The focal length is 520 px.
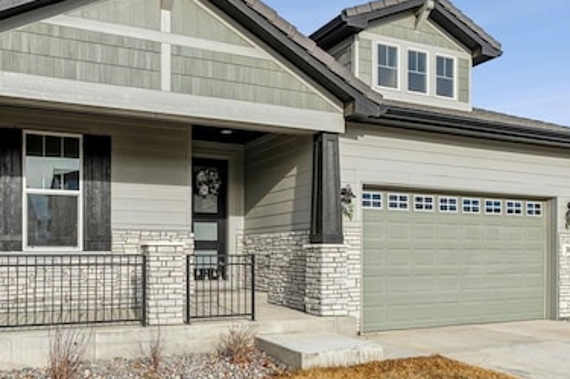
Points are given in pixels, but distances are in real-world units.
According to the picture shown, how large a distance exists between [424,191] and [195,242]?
450cm

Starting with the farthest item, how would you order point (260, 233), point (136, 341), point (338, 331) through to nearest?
point (260, 233) > point (338, 331) > point (136, 341)

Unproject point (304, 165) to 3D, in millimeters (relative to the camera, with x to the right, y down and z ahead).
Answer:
(334, -399, 8856)

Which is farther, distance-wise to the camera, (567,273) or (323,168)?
(567,273)

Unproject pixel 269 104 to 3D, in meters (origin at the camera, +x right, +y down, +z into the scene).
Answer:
(-0.23, -1.27, 7.94)

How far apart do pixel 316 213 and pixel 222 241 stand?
112 inches

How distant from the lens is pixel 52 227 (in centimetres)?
814

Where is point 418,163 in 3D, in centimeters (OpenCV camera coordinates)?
(241, -45, 939)

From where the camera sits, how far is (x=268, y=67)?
798 centimetres

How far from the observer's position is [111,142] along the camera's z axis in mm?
8615

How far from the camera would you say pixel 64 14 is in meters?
6.82

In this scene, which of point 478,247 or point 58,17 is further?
point 478,247

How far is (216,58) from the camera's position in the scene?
300 inches

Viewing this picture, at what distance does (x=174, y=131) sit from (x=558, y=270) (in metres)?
8.09

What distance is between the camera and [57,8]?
268 inches

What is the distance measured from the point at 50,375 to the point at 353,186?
535 cm

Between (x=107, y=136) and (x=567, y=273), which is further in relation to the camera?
(x=567, y=273)

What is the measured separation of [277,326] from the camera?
7.45 metres

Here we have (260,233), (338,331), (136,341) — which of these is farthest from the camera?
(260,233)

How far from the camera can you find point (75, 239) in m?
8.25

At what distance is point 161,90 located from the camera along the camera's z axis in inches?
284

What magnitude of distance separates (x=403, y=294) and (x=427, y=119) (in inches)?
123

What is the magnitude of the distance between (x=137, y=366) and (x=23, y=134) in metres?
4.23
